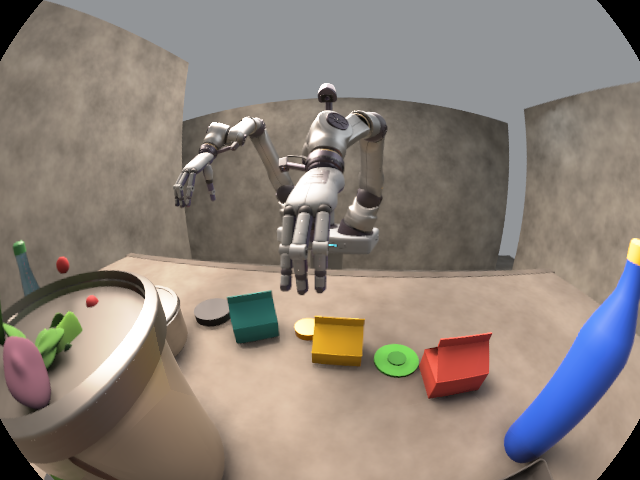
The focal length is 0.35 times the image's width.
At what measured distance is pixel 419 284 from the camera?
57.0cm

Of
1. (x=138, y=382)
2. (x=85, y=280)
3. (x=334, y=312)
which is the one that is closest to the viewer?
(x=138, y=382)

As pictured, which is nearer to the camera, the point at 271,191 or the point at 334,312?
the point at 334,312

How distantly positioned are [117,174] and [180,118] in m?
0.871

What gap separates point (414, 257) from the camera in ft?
8.179

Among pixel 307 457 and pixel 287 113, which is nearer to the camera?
pixel 307 457

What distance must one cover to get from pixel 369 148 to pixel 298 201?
0.483 meters

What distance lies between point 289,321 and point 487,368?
370 millimetres

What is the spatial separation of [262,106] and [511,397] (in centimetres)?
288.4

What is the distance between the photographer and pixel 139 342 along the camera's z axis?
82mm

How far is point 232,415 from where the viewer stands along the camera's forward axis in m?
0.209

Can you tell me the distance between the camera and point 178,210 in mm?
1726

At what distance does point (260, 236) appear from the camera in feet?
8.716

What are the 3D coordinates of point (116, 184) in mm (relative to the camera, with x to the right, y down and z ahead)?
(-1376, -375, 1011)

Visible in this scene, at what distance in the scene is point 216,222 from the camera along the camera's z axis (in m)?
2.682

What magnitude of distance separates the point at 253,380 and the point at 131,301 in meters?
0.217

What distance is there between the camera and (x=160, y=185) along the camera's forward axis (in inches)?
57.52

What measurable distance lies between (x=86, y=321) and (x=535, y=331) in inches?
28.01

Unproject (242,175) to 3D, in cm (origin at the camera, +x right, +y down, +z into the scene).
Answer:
(-93.2, -77.6, 247.2)

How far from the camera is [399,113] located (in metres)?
2.063

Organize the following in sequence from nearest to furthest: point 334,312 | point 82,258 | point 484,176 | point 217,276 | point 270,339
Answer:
1. point 270,339
2. point 334,312
3. point 217,276
4. point 82,258
5. point 484,176

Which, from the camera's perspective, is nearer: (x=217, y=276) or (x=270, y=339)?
(x=270, y=339)

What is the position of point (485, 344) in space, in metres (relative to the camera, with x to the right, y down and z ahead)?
(0.235, 0.148, 0.227)
